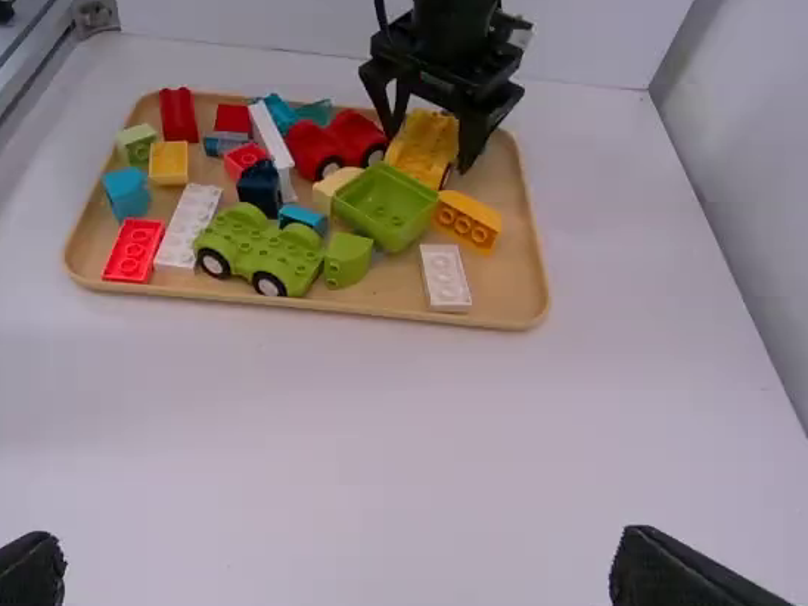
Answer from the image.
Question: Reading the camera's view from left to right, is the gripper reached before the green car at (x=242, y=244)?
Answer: No

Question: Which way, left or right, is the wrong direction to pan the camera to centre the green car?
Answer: Right

